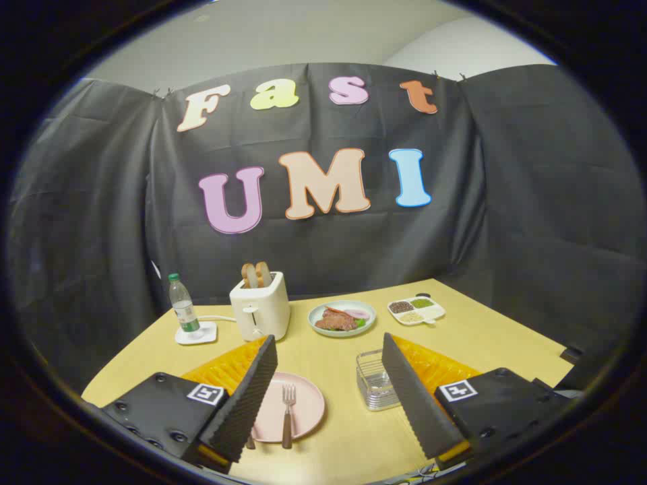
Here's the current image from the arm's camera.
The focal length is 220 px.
The additional distance from the camera to the surface at column 342, row 165, beyond the surface at column 323, row 353, is 15in.
With the surface at column 448, row 340 set to zero depth, the surface at column 294, row 159 sits at 16in.
Straight-line distance, the surface at column 363, row 172 to the surface at column 323, row 353: 31in.
The camera is separated from the surface at column 172, row 166 by 32in.
From the viewpoint of this photo, the surface at column 249, row 281 is 24in away.
Relative to the camera, the surface at column 363, row 172 sits at a depth of 34in.
The surface at column 294, row 159 lies at a distance from the surface at column 342, row 165 of about 8in.
